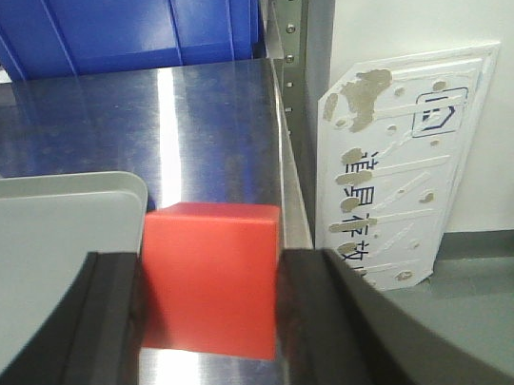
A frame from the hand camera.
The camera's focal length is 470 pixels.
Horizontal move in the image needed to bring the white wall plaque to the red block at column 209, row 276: left.
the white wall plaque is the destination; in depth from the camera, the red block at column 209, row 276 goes farther
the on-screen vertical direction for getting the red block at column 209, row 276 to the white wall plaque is up
